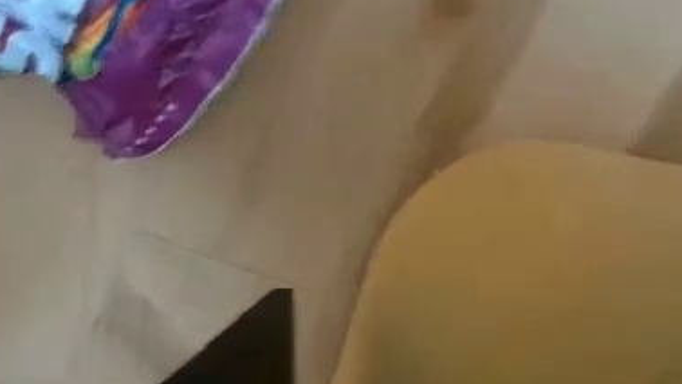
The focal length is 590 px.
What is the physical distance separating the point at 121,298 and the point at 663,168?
12.7 cm

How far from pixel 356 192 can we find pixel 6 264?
79mm

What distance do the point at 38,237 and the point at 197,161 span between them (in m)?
0.04

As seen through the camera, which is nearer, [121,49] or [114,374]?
[121,49]

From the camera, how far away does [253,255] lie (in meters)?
0.13

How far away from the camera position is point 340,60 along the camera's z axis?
0.383 ft

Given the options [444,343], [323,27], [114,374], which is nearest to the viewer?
[444,343]

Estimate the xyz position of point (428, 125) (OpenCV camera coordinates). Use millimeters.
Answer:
(18, -14, 127)

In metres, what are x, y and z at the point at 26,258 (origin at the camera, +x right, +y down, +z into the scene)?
(-0.070, 0.015, 0.124)

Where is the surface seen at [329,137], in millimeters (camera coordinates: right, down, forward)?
(-3, -11, 124)

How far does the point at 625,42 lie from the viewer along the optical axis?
126mm

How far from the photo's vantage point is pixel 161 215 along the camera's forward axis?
12.5 centimetres

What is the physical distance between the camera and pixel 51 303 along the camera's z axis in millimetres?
130

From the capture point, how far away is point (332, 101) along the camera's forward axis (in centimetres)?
12.0

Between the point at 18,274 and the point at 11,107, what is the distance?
39 mm

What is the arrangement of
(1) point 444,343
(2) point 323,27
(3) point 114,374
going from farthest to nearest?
(3) point 114,374
(2) point 323,27
(1) point 444,343

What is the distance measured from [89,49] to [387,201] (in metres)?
0.07

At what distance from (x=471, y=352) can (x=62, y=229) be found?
0.295 ft

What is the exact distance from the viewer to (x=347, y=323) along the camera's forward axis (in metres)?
0.15

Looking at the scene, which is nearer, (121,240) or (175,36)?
(175,36)

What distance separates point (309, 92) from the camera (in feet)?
0.39

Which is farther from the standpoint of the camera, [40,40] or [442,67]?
[442,67]

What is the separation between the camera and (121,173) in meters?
0.12
